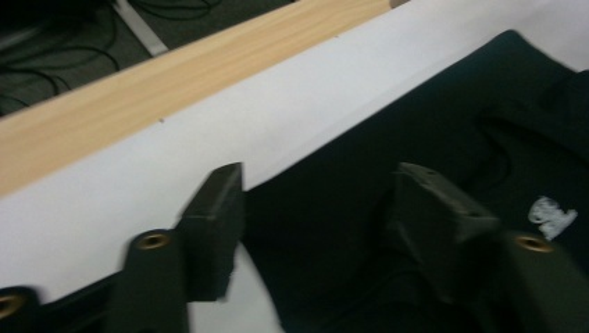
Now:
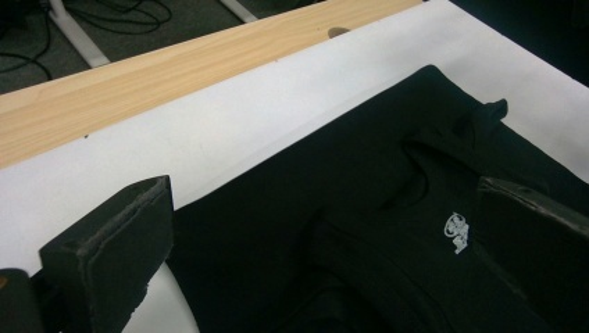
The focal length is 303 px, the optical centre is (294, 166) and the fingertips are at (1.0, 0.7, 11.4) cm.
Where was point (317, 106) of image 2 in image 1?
[381, 82]
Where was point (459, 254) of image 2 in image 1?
[551, 242]
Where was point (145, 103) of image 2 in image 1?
[210, 87]
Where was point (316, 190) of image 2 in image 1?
[384, 171]
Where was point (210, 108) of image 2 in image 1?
[273, 89]
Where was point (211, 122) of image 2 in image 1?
[275, 103]
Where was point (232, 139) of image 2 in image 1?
[297, 120]
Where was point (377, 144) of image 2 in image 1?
[449, 122]
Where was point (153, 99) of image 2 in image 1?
[218, 82]
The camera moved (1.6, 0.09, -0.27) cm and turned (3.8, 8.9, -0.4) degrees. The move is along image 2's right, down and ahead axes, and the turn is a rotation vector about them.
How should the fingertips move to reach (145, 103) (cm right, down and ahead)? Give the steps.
In image 1: (210, 87)
Lens distortion: small, but the parallax is too slight for a reliable depth
Depth ≈ 29.3 cm
Right of the camera ≈ -14.6 cm
Down from the camera ≈ -6.2 cm
Offset = (right, down, depth) - fingertips = (-14.6, -6.2, 29.3) - (1.0, 0.7, 11.4) = (-15.6, -6.9, 17.9) cm
Is that point where the fingertips would close? no
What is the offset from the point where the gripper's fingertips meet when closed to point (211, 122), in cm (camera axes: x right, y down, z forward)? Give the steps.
In image 1: (275, 103)
Lens distortion: small
With the camera's turn undone = (275, 103) rotated by (-3.8, -8.9, 0.4) degrees = (228, 122)
Parallax in x = 228 - 211 = 17 px
Pixels from centre = 228 - 294 = -66 px
Depth = (focal length * move right - pixels from centre * move ahead) / parallax = (303 * 1.6 - (-66) * (-0.27)) / 17 = (484.8 - 17.82) / 17 = 466.98 / 17 = 27.5 cm
Right of the camera = (x - centre x) * depth / focal length = (211 - 294) * 27.5 / 303 = -7.5 cm
Down from the camera = (y - centre y) * depth / focal length = (122 - 166) * 27.5 / 303 = -4.0 cm
Offset = (right, down, depth) - fingertips = (-7.5, -4.0, 27.5) - (1.0, 0.7, 11.4) = (-8.5, -4.7, 16.1) cm
Is that point where the fingertips would close? no
